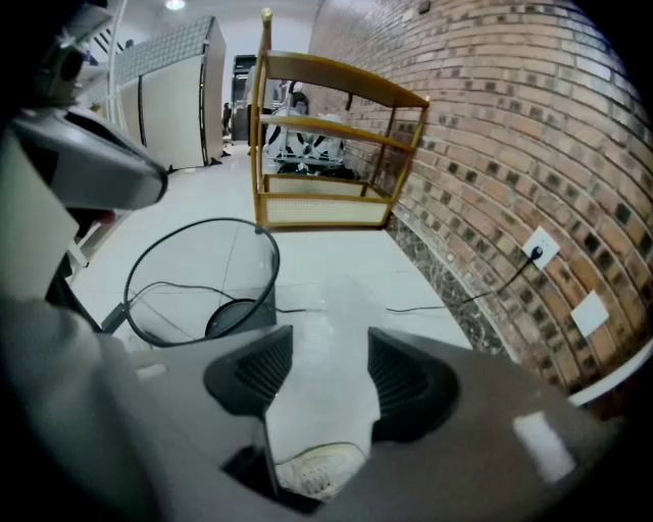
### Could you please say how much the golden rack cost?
I'm sorry, but I can't tell the rack's price from the photo.

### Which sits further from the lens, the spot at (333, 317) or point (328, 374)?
spot at (333, 317)

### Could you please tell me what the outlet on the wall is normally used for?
It is normally used to supply electricity to devices that are plugged into it.

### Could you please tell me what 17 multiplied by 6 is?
17 multiplied by 6 is 102.

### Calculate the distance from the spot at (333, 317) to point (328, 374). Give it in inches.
6.1

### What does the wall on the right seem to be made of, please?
It seems to be made of bricks or brick-like tiles.

